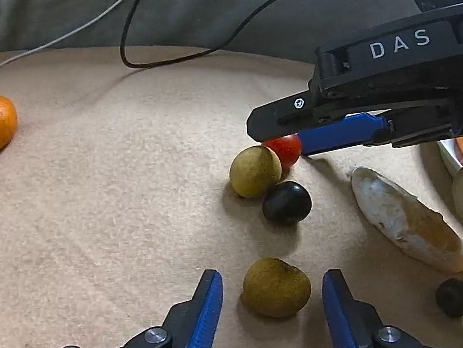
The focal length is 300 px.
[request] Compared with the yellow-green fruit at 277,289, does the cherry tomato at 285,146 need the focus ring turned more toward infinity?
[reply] Yes
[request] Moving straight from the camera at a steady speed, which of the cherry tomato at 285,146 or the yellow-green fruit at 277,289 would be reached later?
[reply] The cherry tomato
